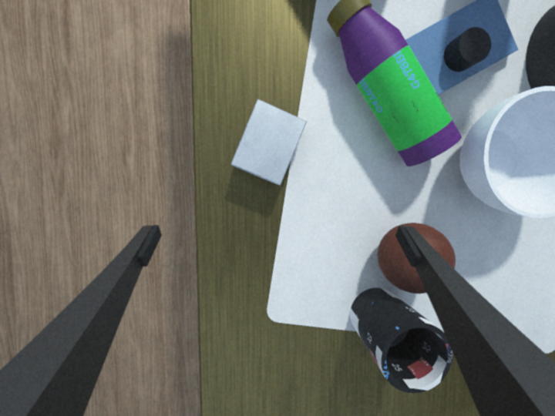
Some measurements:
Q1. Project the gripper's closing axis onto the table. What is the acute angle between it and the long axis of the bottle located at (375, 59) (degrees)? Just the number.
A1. 55

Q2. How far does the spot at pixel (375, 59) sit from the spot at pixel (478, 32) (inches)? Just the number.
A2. 3.5

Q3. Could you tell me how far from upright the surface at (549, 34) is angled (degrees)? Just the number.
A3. 0

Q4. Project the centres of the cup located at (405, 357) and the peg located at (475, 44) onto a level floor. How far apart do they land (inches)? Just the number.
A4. 9.0

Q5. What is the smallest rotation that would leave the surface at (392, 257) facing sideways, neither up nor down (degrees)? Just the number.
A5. 27

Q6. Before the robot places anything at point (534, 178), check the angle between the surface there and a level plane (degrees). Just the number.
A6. 54

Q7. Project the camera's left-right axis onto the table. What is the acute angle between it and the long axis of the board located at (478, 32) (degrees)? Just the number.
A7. 29

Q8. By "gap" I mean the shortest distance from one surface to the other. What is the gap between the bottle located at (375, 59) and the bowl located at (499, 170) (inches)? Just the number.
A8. 0.3

